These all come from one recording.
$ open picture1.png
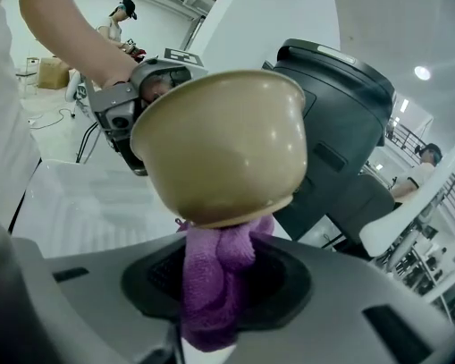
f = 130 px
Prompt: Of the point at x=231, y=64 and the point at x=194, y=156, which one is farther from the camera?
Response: point at x=231, y=64

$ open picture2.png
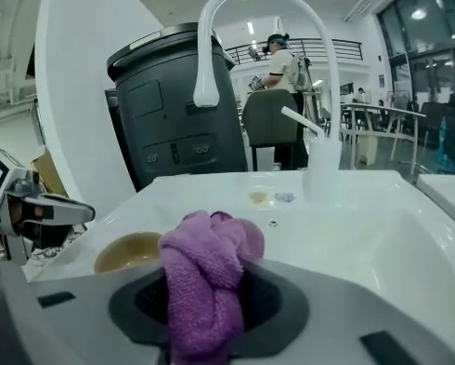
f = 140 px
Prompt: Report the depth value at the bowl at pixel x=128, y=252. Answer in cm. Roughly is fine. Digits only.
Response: 18

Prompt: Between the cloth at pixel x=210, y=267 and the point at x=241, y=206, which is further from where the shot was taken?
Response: point at x=241, y=206

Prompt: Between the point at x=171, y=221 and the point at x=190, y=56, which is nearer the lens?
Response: point at x=171, y=221

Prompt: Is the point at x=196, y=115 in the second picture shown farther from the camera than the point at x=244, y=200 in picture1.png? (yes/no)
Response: Yes.

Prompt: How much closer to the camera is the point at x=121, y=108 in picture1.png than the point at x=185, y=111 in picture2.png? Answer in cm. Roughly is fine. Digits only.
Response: 39

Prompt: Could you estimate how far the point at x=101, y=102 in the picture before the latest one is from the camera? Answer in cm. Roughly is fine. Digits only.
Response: 8

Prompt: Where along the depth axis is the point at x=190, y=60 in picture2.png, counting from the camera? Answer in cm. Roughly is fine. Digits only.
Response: 41

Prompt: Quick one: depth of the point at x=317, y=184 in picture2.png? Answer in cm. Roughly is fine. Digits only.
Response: 23

